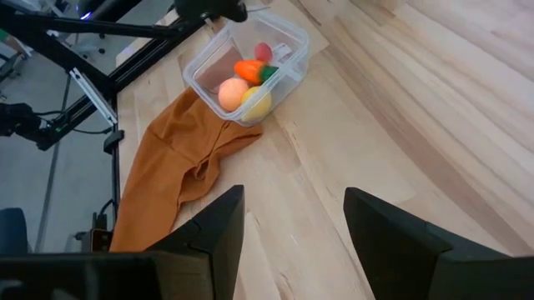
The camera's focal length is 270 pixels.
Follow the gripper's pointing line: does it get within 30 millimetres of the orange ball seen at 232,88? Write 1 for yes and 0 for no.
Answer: 0
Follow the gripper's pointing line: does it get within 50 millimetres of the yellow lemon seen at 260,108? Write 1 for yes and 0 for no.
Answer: 1
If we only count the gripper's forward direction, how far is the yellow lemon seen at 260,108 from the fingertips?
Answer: Around 29.6 centimetres to go.
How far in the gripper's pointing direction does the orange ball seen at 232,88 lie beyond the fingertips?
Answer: 33.0 centimetres along the approach axis.
